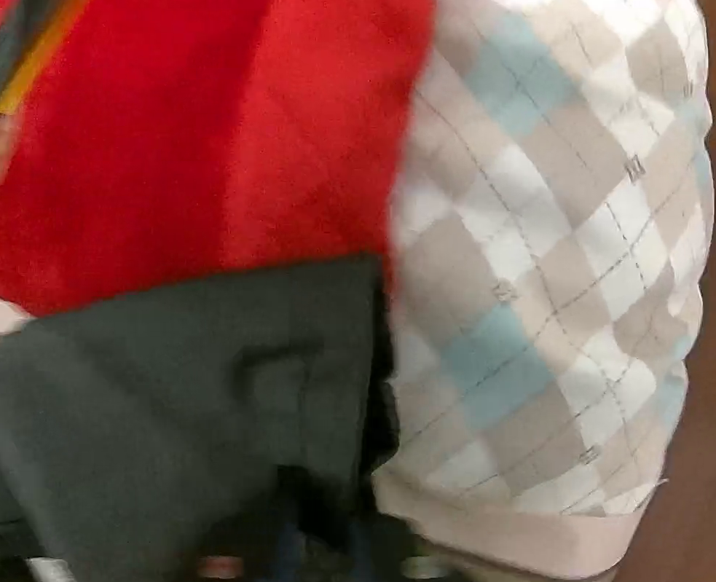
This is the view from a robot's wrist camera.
Of pixel <186, 259> and pixel <111, 409>, which one is farther from the camera? Answer: pixel <186, 259>
what depth is pixel <278, 347> at Answer: 94mm
please estimate depth for pixel <310, 439> Answer: 93mm
Along the viewing direction, how far away is pixel <338, 383>? Answer: 93mm
Give the depth of pixel <237, 328> relative to the camera. Answer: 95mm
Checking: how far is pixel <177, 377> from my camera right now? Answer: 95mm
